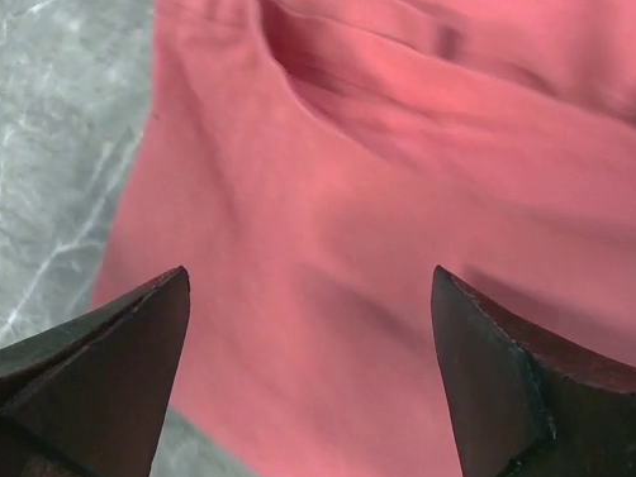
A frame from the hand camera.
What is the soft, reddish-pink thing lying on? The reddish-pink cloth is lying on a grey surface with pale streaks.
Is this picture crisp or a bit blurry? A bit blurry
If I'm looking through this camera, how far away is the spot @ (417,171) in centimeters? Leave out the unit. 17.8
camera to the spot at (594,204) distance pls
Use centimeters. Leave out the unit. 15.5
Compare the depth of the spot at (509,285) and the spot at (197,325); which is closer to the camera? spot at (509,285)
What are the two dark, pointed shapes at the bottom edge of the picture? The gripper's fingers
